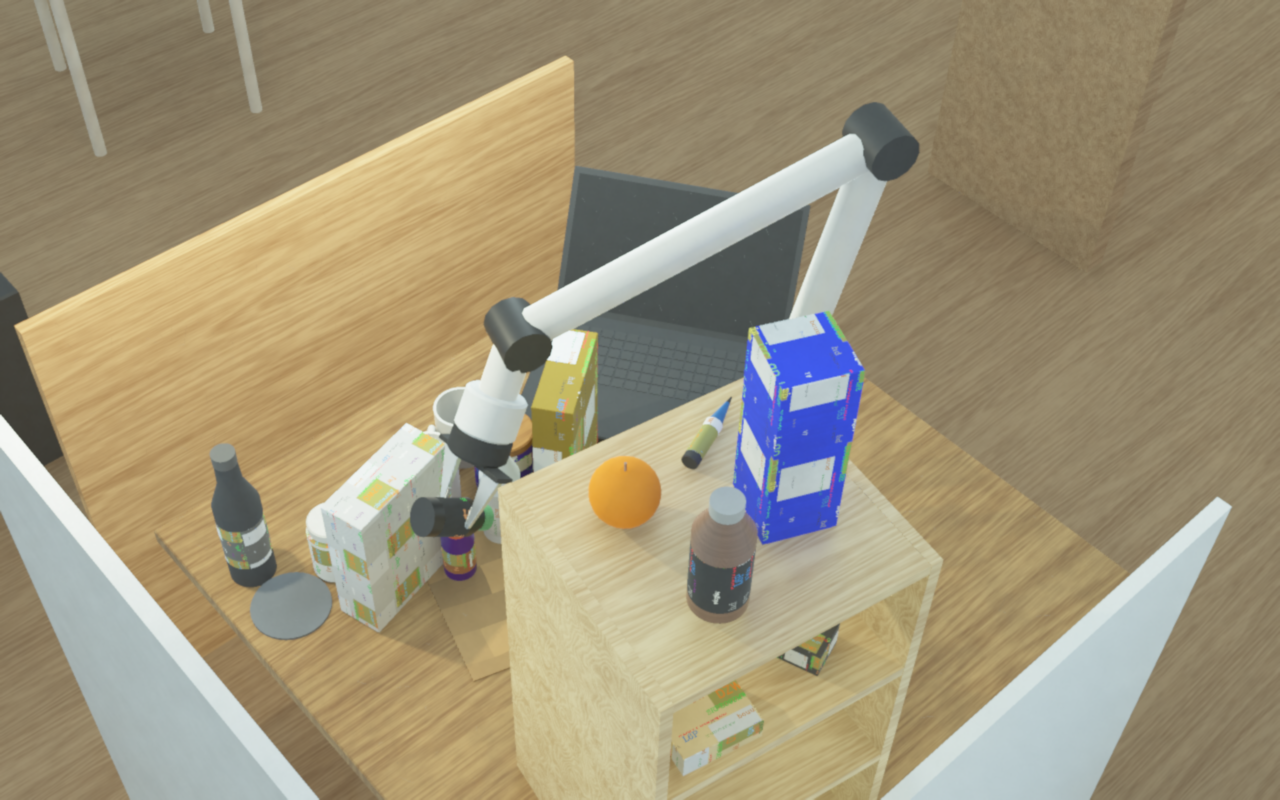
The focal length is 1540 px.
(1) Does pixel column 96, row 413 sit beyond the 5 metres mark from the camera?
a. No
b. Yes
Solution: a. No
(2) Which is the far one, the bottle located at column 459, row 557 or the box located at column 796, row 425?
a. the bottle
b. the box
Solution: a. the bottle
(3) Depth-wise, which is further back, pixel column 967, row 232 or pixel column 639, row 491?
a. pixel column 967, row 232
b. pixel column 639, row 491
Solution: a. pixel column 967, row 232
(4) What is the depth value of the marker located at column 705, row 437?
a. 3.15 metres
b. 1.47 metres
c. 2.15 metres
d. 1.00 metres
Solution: b. 1.47 metres
